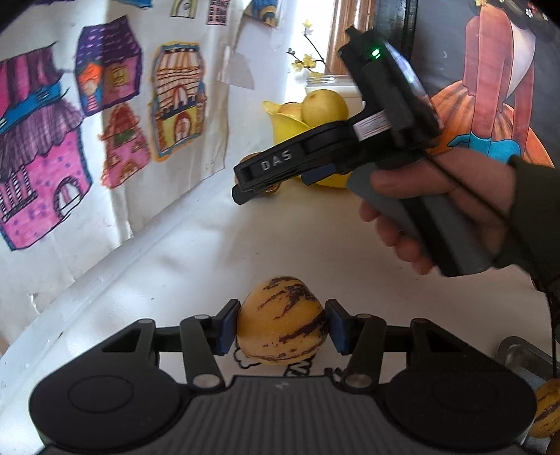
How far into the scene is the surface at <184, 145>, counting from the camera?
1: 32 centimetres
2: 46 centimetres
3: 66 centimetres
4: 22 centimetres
4: 22 centimetres
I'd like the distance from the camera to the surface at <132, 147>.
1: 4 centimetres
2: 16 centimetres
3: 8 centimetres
2: 16 centimetres
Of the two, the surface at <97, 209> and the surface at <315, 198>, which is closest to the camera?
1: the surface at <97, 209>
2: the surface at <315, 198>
1: the surface at <97, 209>
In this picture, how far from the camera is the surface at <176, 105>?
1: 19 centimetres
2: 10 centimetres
1: 19 centimetres
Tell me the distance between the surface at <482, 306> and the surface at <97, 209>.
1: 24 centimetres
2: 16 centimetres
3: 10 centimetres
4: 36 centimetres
4: 36 centimetres
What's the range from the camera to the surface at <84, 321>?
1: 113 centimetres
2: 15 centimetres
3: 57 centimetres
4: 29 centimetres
2: 15 centimetres
